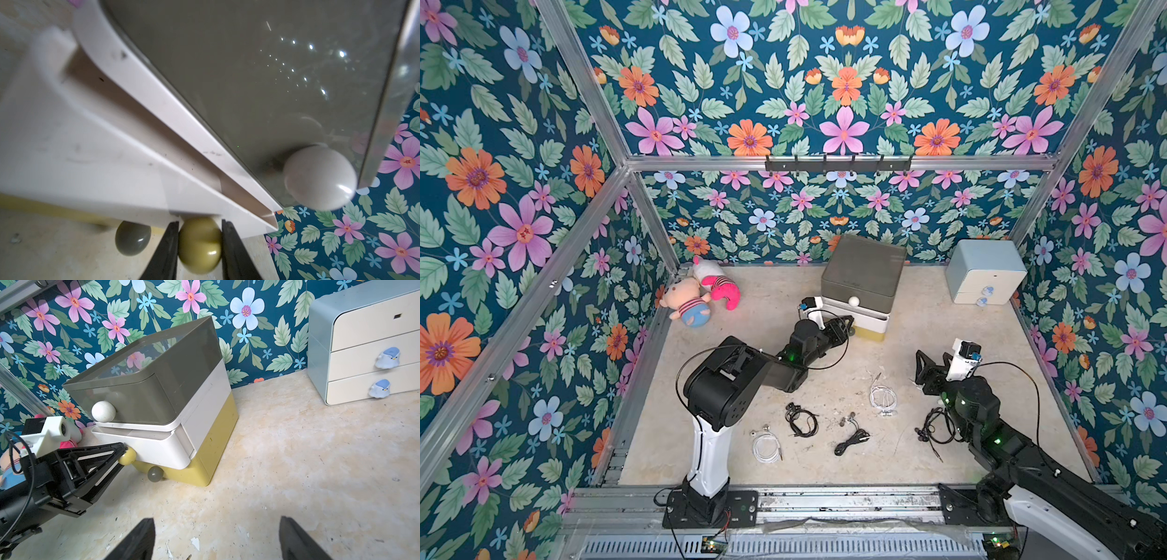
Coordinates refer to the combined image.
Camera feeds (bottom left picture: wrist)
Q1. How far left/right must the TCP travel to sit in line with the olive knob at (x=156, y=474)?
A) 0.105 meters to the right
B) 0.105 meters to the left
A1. B)

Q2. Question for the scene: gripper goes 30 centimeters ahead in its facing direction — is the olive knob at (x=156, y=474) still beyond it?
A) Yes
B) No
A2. B)

